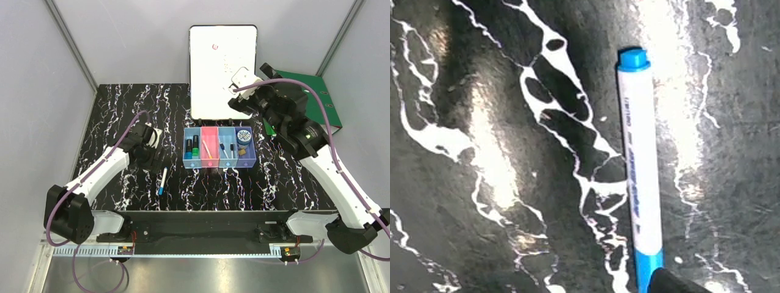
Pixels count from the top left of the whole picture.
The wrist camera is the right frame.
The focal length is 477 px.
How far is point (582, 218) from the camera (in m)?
0.23
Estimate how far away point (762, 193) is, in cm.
22.0
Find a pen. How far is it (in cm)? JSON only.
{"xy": [640, 175], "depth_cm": 21.0}
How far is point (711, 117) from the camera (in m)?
0.20
